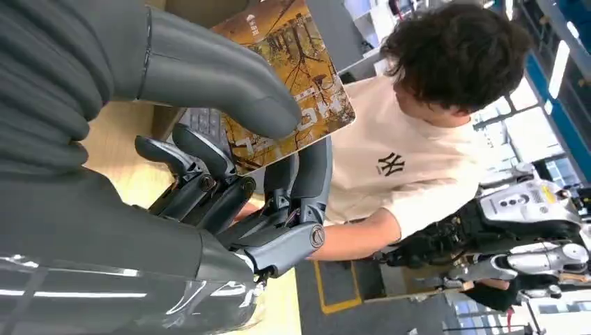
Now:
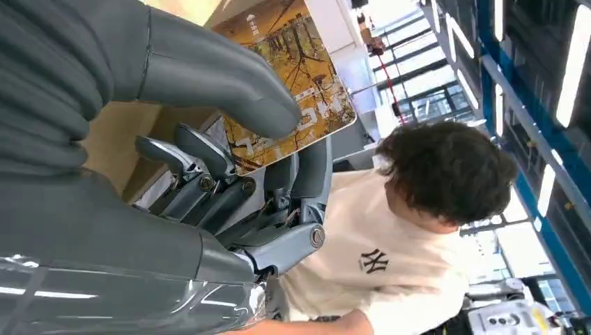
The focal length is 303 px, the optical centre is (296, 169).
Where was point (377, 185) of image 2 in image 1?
[385, 89]
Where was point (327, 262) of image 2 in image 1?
[347, 173]
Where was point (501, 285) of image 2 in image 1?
[511, 171]
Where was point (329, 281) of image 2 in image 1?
[350, 189]
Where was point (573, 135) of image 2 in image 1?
out of view
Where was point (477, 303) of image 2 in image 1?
[488, 191]
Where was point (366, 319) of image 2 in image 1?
[391, 215]
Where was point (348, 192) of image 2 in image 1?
[358, 102]
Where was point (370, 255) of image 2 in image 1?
[386, 159]
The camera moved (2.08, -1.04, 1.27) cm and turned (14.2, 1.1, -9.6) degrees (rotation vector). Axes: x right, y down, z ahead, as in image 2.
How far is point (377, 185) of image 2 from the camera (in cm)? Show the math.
Same point in image 1: (385, 89)
Lens distortion: small
Without the rotation = (385, 89) rotated by (-14.2, -1.1, 9.6) degrees = (382, 181)
Shift in x = 382 - 377 = 5 px, too small to triangulate
Estimated depth: about 87.6 cm
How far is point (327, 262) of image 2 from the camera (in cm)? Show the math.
Same point in image 1: (347, 173)
Lens distortion: small
Without the rotation = (347, 173) rotated by (-14.2, -1.1, 9.6) degrees = (335, 258)
Shift in x = 335 - 327 = 8 px, too small to triangulate
Estimated depth: about 77.5 cm
